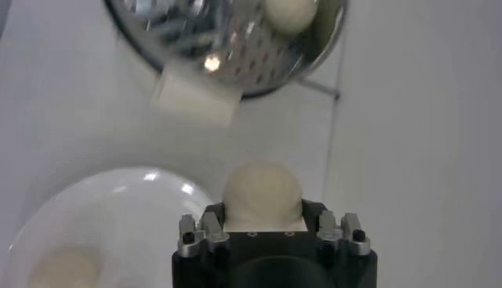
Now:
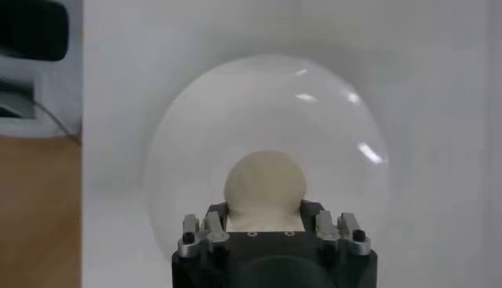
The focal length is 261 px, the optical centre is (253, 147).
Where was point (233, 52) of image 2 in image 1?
[118, 155]
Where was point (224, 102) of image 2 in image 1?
[100, 197]
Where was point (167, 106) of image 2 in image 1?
[47, 194]
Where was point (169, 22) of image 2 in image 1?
[64, 125]
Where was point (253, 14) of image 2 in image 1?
[142, 127]
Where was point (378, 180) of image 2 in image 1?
hidden
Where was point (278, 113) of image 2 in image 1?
[148, 209]
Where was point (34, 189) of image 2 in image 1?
out of view
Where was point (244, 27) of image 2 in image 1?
[132, 136]
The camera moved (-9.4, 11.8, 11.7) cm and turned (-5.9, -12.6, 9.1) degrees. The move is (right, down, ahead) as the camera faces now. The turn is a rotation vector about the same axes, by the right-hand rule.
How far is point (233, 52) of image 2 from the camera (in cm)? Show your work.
Same point in image 1: (118, 155)
Lens distortion: small
Without the rotation = (118, 155) rotated by (5.9, 12.6, -9.1) degrees = (185, 144)
Shift in y = 144 - 52 = 92 px
Pixels from centre = 144 - 147 = -3 px
Depth = (focal length × move down - pixels from centre × move ahead) / shift = (261 × 11.8 - (-3) × 11.7) / 92 = (3079.8 - (-35.1)) / 92 = 3114.9 / 92 = 33.9 cm
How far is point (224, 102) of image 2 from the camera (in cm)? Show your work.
Same point in image 1: (100, 197)
Lens distortion: small
Without the rotation = (100, 197) rotated by (5.9, 12.6, -9.1) degrees = (177, 183)
Shift in y = 183 - 102 = 81 px
Pixels from centre = 183 - 147 = 36 px
Depth = (focal length × move down - pixels from centre × move ahead) / shift = (261 × 11.8 - 36 × 11.7) / 81 = (3079.8 - 421.2) / 81 = 2658.6 / 81 = 32.8 cm
